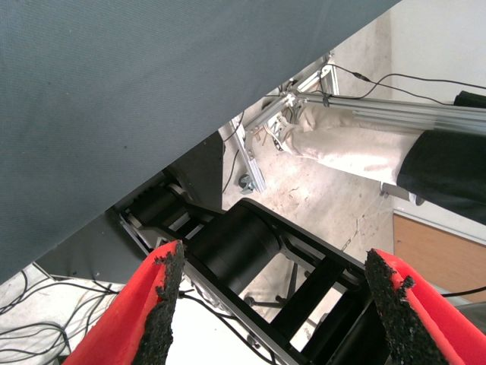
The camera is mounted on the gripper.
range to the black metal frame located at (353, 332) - 39.6 centimeters
